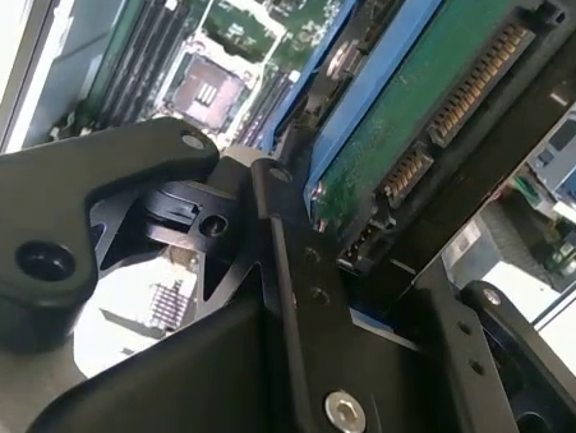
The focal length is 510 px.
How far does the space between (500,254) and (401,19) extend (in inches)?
11.68

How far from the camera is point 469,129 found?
0.089 metres

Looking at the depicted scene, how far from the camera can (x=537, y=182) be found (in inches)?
15.26

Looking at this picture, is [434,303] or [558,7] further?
[434,303]

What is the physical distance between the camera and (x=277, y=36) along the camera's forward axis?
1.428 feet

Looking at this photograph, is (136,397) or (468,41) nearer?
(136,397)

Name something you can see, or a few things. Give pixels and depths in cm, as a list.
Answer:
- disk (447, 74): 9.3 cm

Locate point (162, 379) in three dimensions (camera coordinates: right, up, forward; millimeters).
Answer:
(-16, -21, 69)

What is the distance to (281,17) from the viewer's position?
0.427 meters

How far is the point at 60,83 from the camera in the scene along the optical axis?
15.36 inches

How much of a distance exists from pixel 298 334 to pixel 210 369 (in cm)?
1.3

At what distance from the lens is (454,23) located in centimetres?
9.8

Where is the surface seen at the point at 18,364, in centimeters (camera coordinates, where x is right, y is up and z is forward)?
(-3.3, -1.8, 6.6)

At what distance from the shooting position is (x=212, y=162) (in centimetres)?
10.9

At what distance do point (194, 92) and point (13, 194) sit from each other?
0.409 m

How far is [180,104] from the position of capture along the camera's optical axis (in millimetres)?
473

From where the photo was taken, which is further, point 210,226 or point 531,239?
point 531,239

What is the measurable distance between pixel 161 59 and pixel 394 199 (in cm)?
40.0
